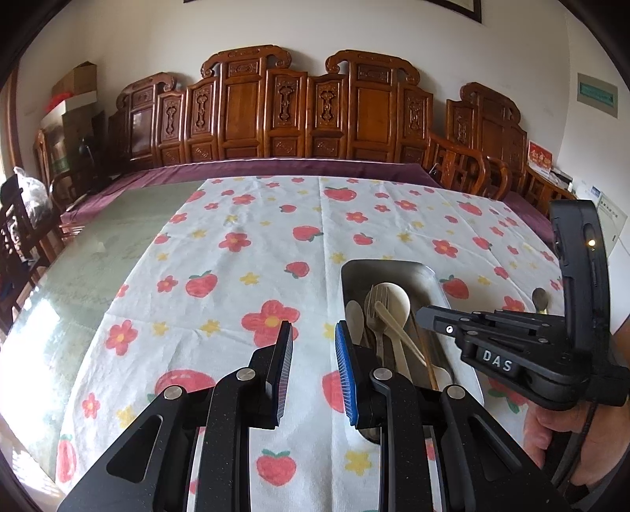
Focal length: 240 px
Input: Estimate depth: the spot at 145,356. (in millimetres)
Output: roughly 226 millimetres
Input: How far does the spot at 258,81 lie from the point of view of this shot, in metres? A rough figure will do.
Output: roughly 0.99 metres
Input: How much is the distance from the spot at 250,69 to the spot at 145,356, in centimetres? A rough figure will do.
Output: roughly 139 centimetres
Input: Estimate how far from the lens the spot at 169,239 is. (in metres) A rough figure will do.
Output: roughly 0.41 metres
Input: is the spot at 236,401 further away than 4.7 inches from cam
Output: no
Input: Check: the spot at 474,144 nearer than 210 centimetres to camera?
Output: yes
